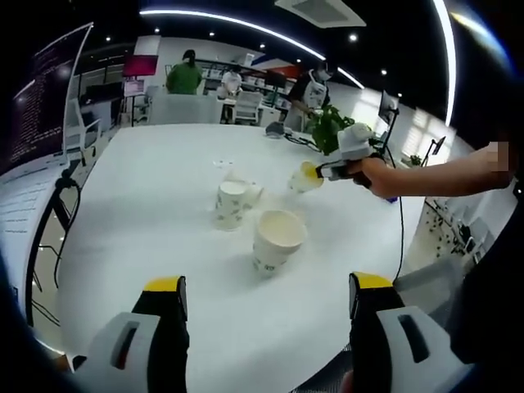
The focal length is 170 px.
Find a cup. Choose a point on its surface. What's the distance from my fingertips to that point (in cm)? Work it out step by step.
Where the fingertips would meet: pixel (263, 263), depth ≈ 12.4 cm
Cup: pixel (281, 232), depth ≈ 23.8 cm
Forward = object depth − fingertip depth = 23.8 − 12.4 = 11.4 cm
Right of the fingertips ≈ 2.3 cm
Down from the fingertips ≈ 0.0 cm
Total distance = √(forward² + right² + down²) = √(11.4² + 2.3² + 0.0²) = 11.6 cm
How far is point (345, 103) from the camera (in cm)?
480.4
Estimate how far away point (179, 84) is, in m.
1.622
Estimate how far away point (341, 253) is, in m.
0.364
